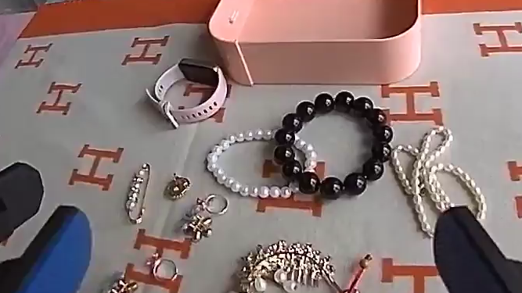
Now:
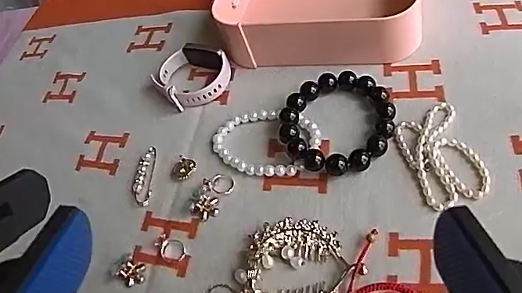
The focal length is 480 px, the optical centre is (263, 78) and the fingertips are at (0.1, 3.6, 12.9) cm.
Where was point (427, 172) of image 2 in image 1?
[423, 197]
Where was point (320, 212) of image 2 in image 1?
[314, 235]
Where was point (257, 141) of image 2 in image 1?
[251, 161]
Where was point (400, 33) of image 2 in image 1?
[399, 53]
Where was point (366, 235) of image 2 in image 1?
[360, 260]
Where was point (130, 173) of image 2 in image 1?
[123, 190]
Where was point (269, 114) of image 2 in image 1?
[265, 134]
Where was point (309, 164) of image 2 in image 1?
[304, 186]
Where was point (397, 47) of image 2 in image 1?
[395, 68]
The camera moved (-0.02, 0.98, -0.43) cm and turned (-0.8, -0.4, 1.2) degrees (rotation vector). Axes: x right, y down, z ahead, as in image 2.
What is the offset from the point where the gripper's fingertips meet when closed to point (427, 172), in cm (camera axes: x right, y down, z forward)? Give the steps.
Match in image 1: (423, 197)
Lens distortion: too large to triangulate
Depth: about 29.9 cm
Right of the camera: about 10.8 cm
Down from the camera: about 6.2 cm
Offset = (right, down, depth) - fingertips = (10.8, 6.2, 29.9) - (0.1, 3.6, 12.9) = (10.7, 2.6, 17.0) cm
Between the fingers? no
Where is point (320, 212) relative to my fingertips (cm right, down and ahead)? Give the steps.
Match in image 1: (314, 235)
Lens distortion: too large to triangulate
Depth: about 30.2 cm
Right of the camera: about 3.7 cm
Down from the camera: about 8.7 cm
Offset = (right, down, depth) - fingertips = (3.7, 8.7, 30.2) - (0.1, 3.6, 12.9) = (3.6, 5.1, 17.3) cm
Between the fingers? no
